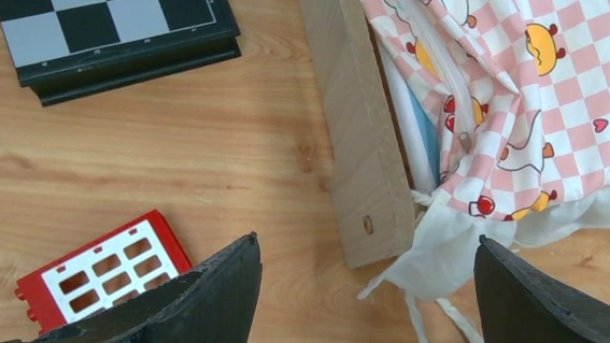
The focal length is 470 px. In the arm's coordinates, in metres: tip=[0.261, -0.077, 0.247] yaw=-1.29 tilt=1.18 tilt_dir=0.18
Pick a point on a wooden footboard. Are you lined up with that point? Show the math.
Wooden footboard: pixel (371, 195)
Where the gripper would land if lowered vertically: (299, 292)
Offset right in the image ≈ 0.030 m
Offset up in the image ≈ 0.051 m
Image right, in the arm's axes = (cos(yaw), sin(yaw)) = (cos(-1.29), sin(-1.29)) = (0.277, -0.961)
Image up, in the arm's axes = (-sin(yaw), cos(yaw)) = (0.961, 0.277)
Move = offset right × image right + offset up × image up = 0.030 × (0.277, -0.961) + 0.051 × (0.961, 0.277) = (0.057, -0.015) m
New position = tip + move = (0.261, -0.077) + (0.057, -0.015) = (0.318, -0.092) m
Distance to move = √(0.057² + (-0.015)²) = 0.059 m
Lined up (within 0.02 m)? 0.059 ≥ 0.02, so no
